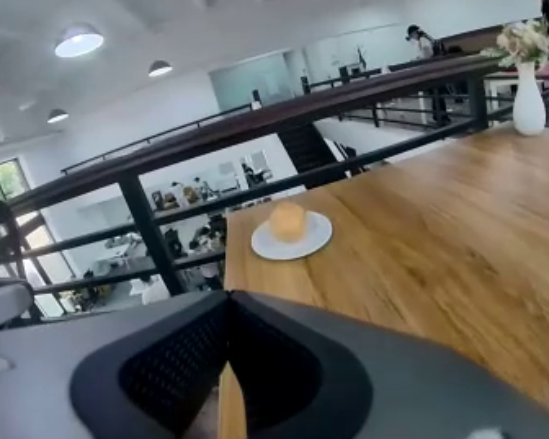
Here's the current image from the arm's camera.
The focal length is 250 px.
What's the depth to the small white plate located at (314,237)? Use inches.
That's 18.0 in.
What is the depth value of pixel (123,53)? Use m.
4.252 m from the camera.
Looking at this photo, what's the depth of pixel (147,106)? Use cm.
Looks like 517.1 cm.
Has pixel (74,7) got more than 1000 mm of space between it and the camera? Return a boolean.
True
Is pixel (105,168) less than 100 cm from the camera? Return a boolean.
True
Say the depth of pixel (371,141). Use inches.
That's 153.7 in.
